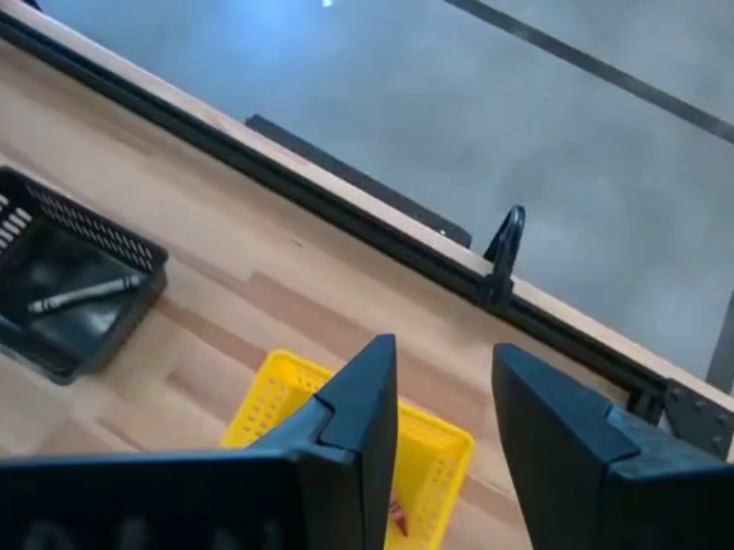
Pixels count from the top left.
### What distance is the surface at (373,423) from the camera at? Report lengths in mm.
About 70 millimetres.

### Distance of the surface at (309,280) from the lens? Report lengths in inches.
Looks like 16.9 inches.

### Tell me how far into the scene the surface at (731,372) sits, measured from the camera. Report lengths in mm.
Roughly 1257 millimetres from the viewpoint.

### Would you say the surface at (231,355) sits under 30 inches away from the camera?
Yes.

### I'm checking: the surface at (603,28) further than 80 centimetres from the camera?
Yes.

